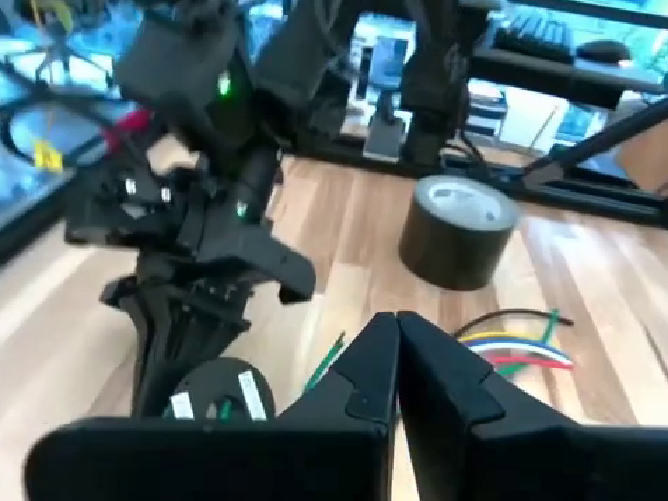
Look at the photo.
does pixel (574, 399) sit further than 50 cm away from the lens
Reply YES or NO. NO.
Nearer to camera: pixel (621, 262), or pixel (660, 94)? Pixel (621, 262).
Does the camera see pixel (538, 245) at a greater distance than pixel (174, 233)? Reply YES or NO. YES.
Does the gap between the lens and pixel (67, 350) exceed 70 cm? Reply YES or NO. NO.
Tell me how far into the scene pixel (523, 220) sits, measured from the camera. Roughly is fine. Approx. 59 cm.
Please compute the straight-line distance between pixel (574, 399) and pixel (660, 94). Roughly is fine. Approx. 76 cm.
distance pixel (523, 220) and pixel (538, 245)
Roughly is fine. Approx. 6 cm.
